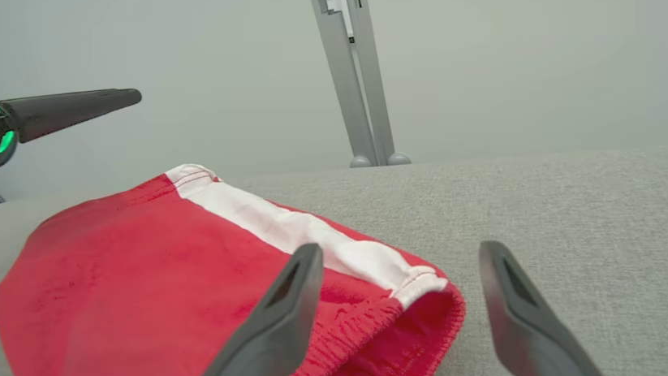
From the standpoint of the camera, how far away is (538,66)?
1.777ft

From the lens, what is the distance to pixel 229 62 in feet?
2.29

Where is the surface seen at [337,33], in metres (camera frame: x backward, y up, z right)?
(-0.615, 0.227, 0.007)

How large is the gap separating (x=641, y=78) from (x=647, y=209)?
15.27 inches

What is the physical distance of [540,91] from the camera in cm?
55.7

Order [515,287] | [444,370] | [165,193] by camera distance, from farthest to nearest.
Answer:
[165,193] > [444,370] > [515,287]

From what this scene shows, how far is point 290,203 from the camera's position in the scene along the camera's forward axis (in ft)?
1.14

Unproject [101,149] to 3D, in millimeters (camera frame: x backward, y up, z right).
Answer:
(-898, 78, -478)

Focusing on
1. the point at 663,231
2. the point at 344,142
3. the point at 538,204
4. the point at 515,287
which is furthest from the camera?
the point at 344,142

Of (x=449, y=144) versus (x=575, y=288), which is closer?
(x=575, y=288)

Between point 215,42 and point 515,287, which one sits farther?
point 215,42

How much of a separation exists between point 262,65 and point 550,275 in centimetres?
58.4

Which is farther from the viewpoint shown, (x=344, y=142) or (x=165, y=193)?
(x=344, y=142)

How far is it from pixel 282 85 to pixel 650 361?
63.0 cm

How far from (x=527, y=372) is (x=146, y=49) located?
0.80m

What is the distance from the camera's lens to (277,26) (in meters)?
0.64

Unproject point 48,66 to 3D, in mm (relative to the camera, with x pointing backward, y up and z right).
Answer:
(-822, 224, -530)

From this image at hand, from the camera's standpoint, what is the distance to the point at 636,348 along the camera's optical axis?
6.05 inches

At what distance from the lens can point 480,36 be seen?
54.9 cm

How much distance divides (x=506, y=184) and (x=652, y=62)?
0.38 m

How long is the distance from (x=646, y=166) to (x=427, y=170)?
0.570 ft

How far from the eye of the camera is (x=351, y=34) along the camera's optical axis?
1.994 feet

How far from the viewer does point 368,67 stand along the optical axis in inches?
24.59
